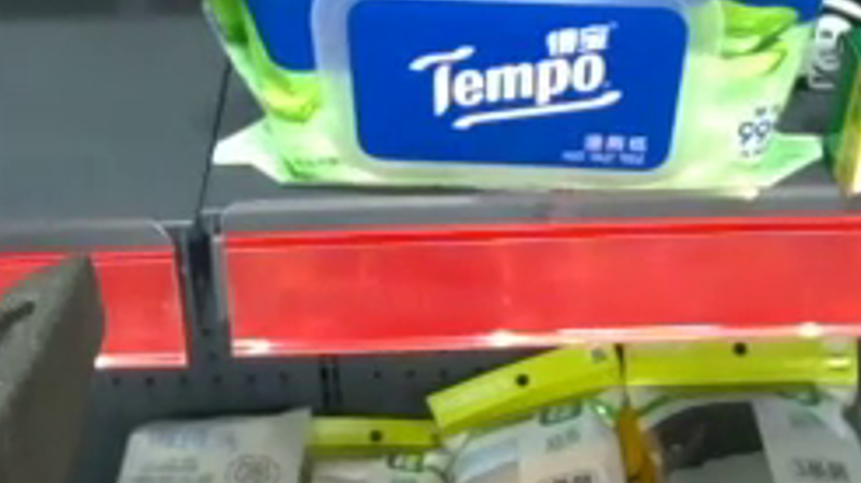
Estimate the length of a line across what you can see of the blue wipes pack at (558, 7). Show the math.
Physical span ~ 17.4 cm
Endpoints: (205, 9), (818, 6)
Span in the image = sqrt((818 - 205)**2 + (9 - 6)**2) = 613 px
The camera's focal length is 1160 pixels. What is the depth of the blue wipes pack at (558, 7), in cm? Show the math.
Depth = focal length * physical span / span in the image = 1160 * 17.4 / 613 = 32.9 cm
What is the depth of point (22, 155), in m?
0.395
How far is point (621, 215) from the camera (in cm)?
36.5
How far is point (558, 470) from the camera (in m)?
0.737
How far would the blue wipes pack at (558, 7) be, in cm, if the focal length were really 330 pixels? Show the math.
Depth = focal length * physical span / span in the image = 330 * 17.4 / 613 = 9.4 cm
